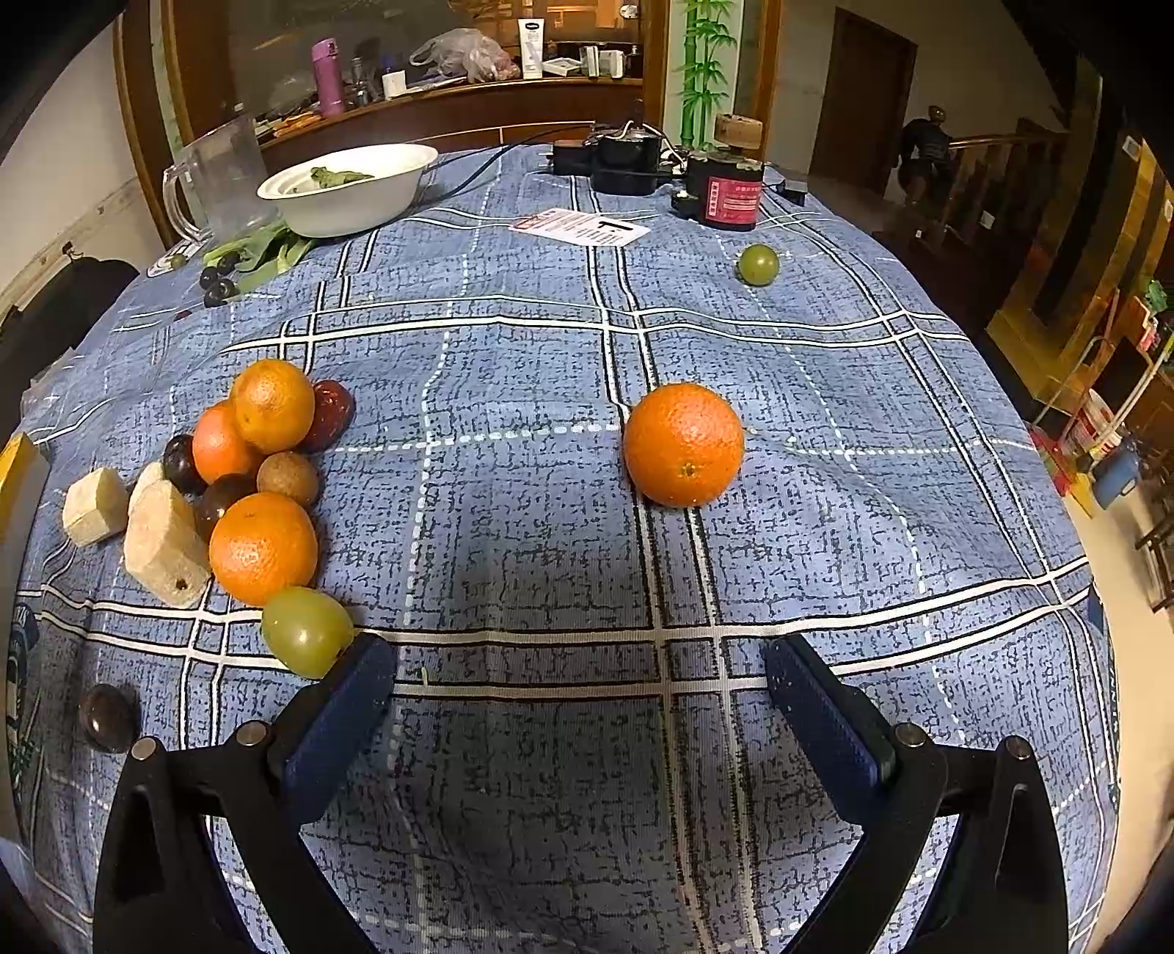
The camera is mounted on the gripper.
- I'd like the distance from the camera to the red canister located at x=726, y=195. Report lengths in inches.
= 9.7
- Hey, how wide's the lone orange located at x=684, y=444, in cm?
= 3.4
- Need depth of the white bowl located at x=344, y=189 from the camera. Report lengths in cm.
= 22.0
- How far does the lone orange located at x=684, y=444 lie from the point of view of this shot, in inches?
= 4.5
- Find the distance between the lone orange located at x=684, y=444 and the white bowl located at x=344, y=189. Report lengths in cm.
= 29.6
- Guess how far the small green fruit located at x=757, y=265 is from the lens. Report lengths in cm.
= 20.8
